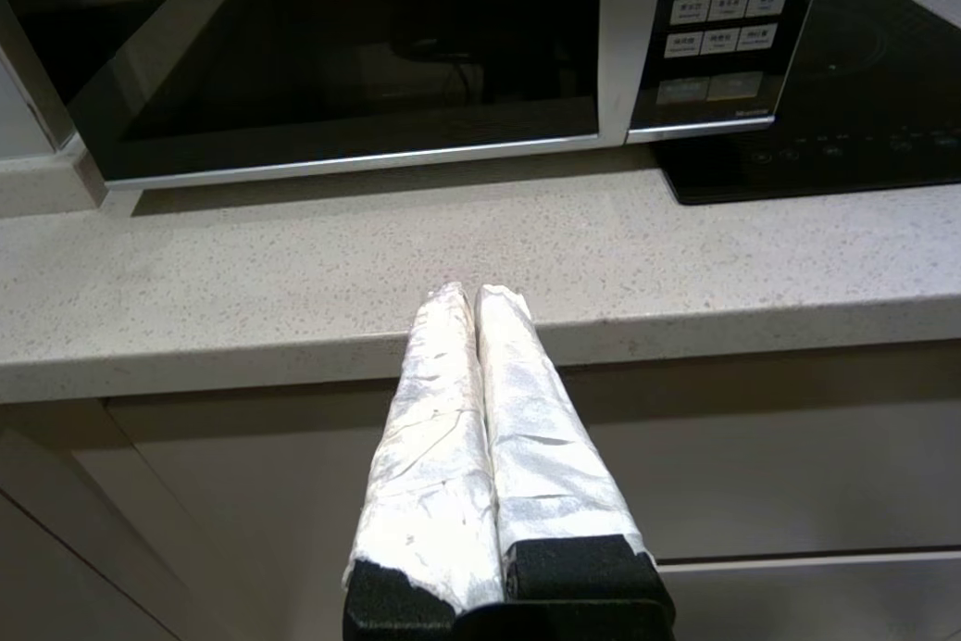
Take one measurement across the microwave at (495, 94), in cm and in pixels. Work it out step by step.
Actual size ~ 49.0 cm
Endpoints: (58, 94), (780, 94)
Apparent size = 780 - 58 = 722 px
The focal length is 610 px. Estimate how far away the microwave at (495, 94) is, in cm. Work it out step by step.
Depth = focal length * actual size / apparent size = 610 * 49.0 / 722 = 41.4 cm
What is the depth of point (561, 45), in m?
0.378
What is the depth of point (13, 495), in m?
0.449
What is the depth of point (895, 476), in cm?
45.6
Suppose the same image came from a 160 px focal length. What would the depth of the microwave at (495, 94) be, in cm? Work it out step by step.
Depth = focal length * actual size / apparent size = 160 * 49.0 / 722 = 10.9 cm
